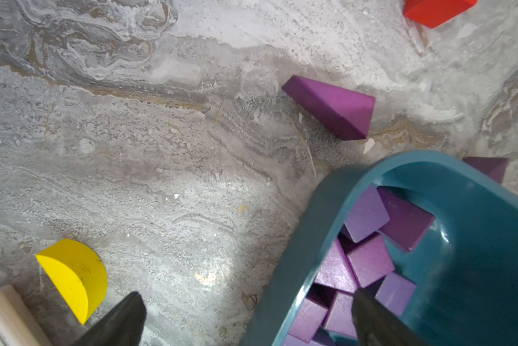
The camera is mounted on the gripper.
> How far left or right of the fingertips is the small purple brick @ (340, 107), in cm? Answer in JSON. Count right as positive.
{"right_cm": 5.9}
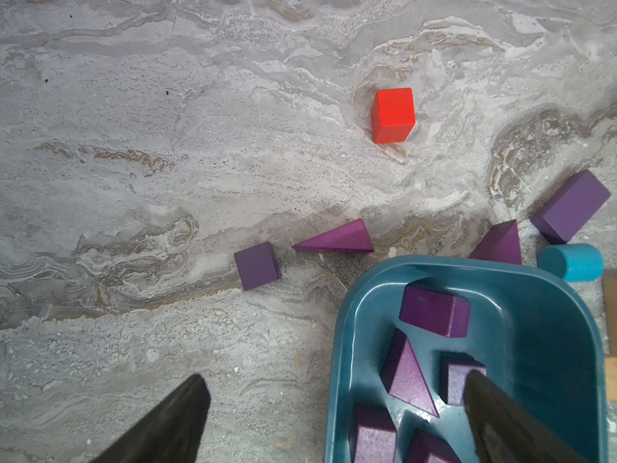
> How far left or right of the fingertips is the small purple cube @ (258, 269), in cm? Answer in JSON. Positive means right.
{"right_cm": -6.1}
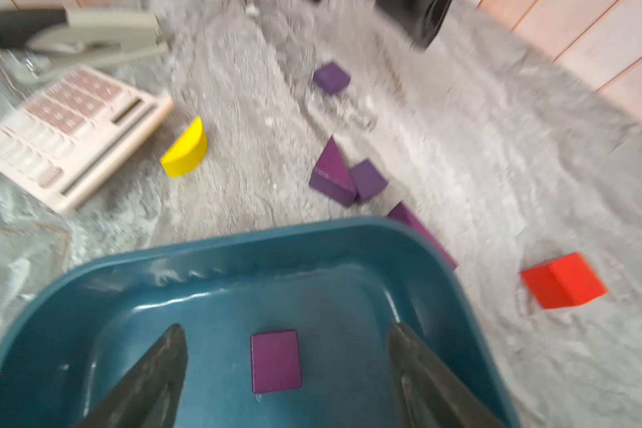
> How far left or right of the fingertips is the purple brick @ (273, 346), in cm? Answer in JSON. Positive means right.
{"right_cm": -1.0}
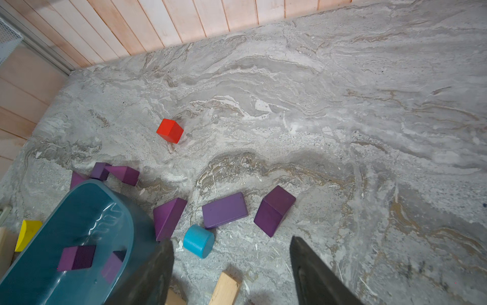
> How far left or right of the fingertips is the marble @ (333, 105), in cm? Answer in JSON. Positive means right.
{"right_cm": 15.2}
